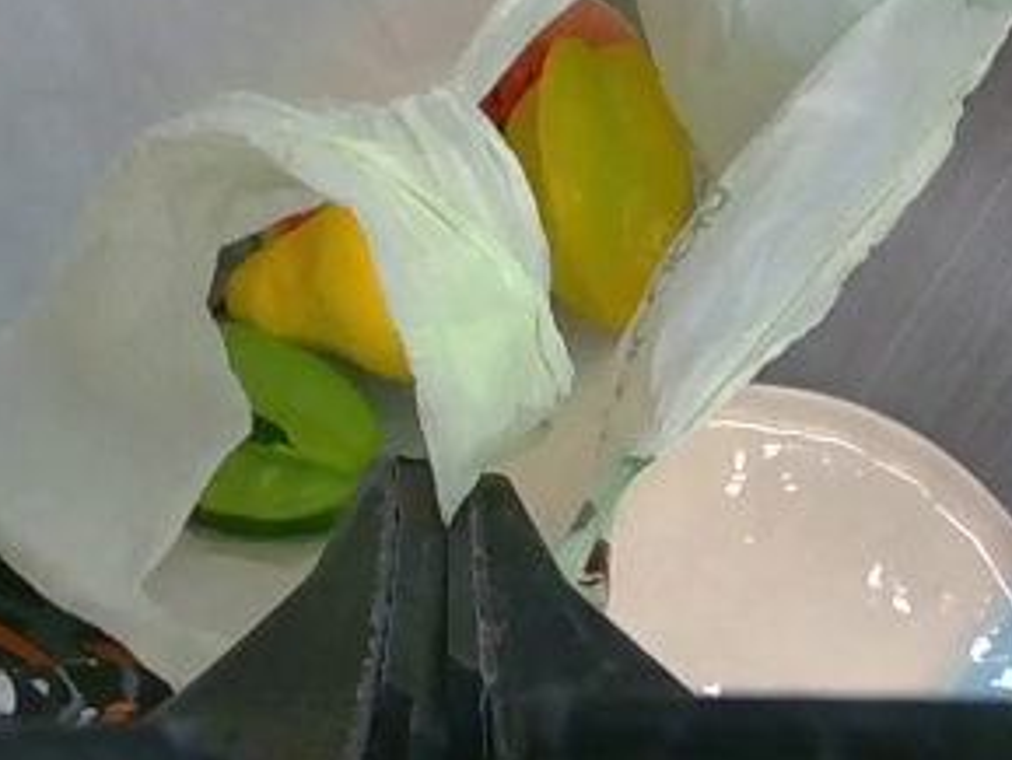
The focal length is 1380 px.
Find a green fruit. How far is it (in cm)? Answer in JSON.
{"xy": [295, 474], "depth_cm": 40.2}
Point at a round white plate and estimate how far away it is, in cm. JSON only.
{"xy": [807, 548], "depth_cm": 42.8}
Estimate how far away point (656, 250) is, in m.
0.413
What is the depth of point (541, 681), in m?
0.088
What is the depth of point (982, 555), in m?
0.424
